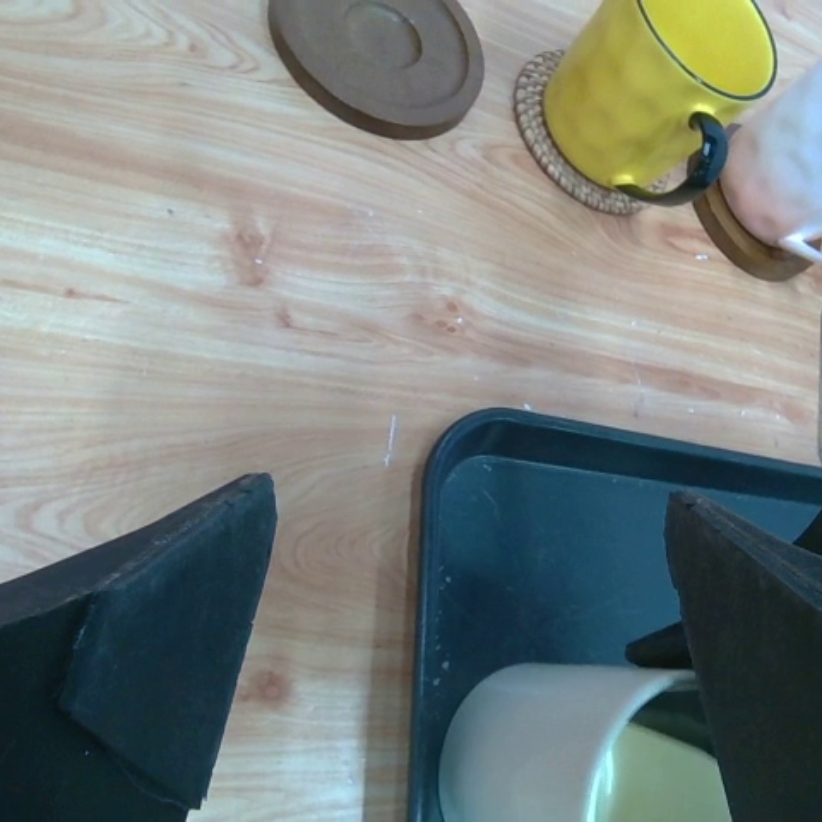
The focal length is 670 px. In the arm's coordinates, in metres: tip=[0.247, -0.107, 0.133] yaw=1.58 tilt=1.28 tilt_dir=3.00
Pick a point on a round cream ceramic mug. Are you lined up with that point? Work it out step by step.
Round cream ceramic mug: pixel (547, 745)
Going straight down, the gripper lands at: (325, 571)
Error right in the image ≈ 0.049 m
Error up in the image ≈ -0.054 m
Image right, in the arm's axes = (cos(yaw), sin(yaw)) = (cos(1.58), sin(1.58)) = (-0.009, 1.000)
Image up, in the arm's axes = (-sin(yaw), cos(yaw)) = (-1.000, -0.009)
Move = error right * image right + error up * image up = 0.049 * (-0.009, 1.000) + (-0.054) * (-1.000, -0.009) = (0.054, 0.049) m
New position = tip + move = (0.247, -0.107) + (0.054, 0.049) = (0.301, -0.058) m
Length of the move = sqrt(0.054^2 + 0.049^2) = 0.073 m
Lined up (within 0.02 m)? 0.073 >= 0.02, so no
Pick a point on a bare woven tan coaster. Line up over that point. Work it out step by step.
Bare woven tan coaster: pixel (531, 84)
Going straight down, the gripper lands at: (325, 571)
Error right in the image ≈ 0.084 m
Error up in the image ≈ 0.272 m
Image right, in the arm's axes = (cos(yaw), sin(yaw)) = (cos(1.58), sin(1.58)) = (-0.009, 1.000)
Image up, in the arm's axes = (-sin(yaw), cos(yaw)) = (-1.000, -0.009)
Move = error right * image right + error up * image up = 0.084 * (-0.009, 1.000) + 0.272 * (-1.000, -0.009) = (-0.273, 0.082) m
New position = tip + move = (0.247, -0.107) + (-0.273, 0.082) = (-0.026, -0.025) m
Length of the move = sqrt((-0.273)^2 + 0.082^2) = 0.285 m
Lined up before moving (within 0.02 m)? 0.285 >= 0.02, so no
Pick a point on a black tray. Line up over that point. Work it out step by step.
Black tray: pixel (542, 569)
Going straight down, the gripper lands at: (325, 571)
Error right in the image ≈ 0.095 m
Error up in the image ≈ 0.008 m
Image right, in the arm's axes = (cos(yaw), sin(yaw)) = (cos(1.58), sin(1.58)) = (-0.009, 1.000)
Image up, in the arm's axes = (-sin(yaw), cos(yaw)) = (-1.000, -0.009)
Move = error right * image right + error up * image up = 0.095 * (-0.009, 1.000) + 0.008 * (-1.000, -0.009) = (-0.009, 0.095) m
New position = tip + move = (0.247, -0.107) + (-0.009, 0.095) = (0.238, -0.012) m
Length of the move = sqrt((-0.009)^2 + 0.095^2) = 0.095 m
Lined up before moving (within 0.02 m)? 0.095 >= 0.02, so no
